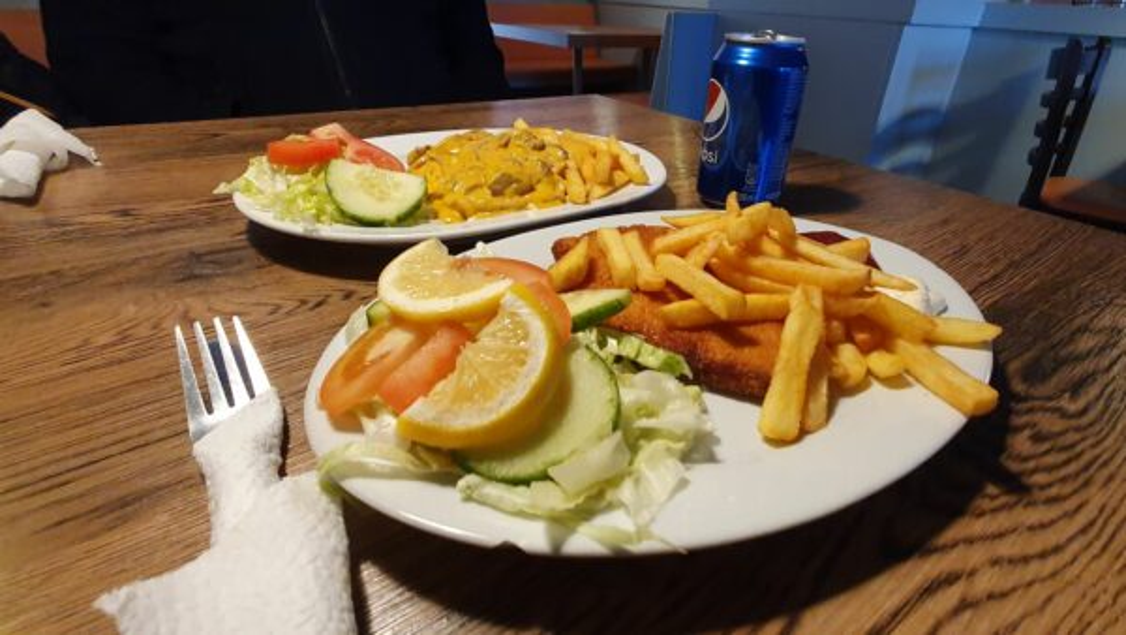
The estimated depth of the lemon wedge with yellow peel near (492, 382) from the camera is 27cm.
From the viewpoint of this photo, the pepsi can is 53cm away.
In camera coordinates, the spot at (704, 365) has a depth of 33cm.
